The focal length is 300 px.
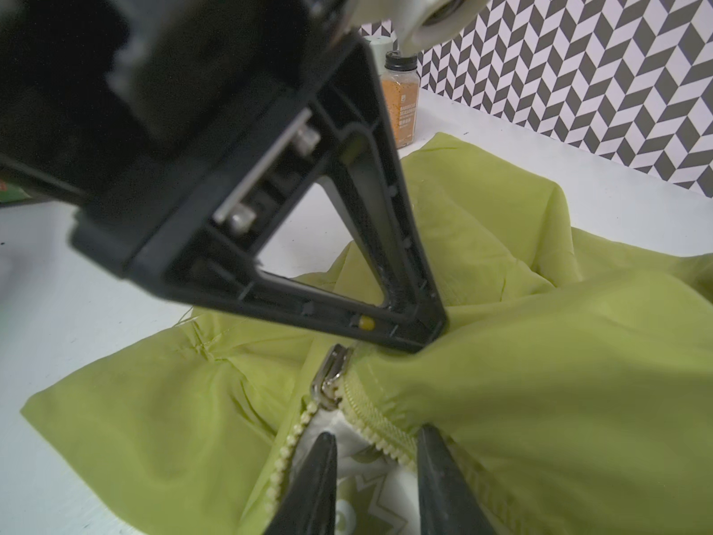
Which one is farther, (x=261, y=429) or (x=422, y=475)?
(x=261, y=429)

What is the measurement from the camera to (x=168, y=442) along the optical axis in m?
0.145

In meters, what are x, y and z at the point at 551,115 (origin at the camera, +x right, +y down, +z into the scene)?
(0.307, -0.225, 0.474)

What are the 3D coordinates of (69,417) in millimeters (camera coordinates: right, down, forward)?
(-147, 72, 152)

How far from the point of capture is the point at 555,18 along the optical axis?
0.429 m

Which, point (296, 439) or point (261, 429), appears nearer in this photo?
point (296, 439)

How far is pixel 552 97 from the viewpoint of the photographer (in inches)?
18.25

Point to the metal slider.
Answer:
(332,377)

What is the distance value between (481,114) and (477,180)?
35.3cm

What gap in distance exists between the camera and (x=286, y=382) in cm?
16.9

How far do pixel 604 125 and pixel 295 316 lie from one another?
1.781ft

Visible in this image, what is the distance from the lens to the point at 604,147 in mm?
432

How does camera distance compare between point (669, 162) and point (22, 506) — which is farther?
point (669, 162)

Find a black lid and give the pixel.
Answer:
(401, 63)

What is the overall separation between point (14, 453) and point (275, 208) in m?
0.245

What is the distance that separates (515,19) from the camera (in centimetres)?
47.2

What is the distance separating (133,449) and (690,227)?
20.21 inches

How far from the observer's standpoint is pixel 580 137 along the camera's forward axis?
45.1 cm

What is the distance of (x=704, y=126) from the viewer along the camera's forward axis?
1.139 ft
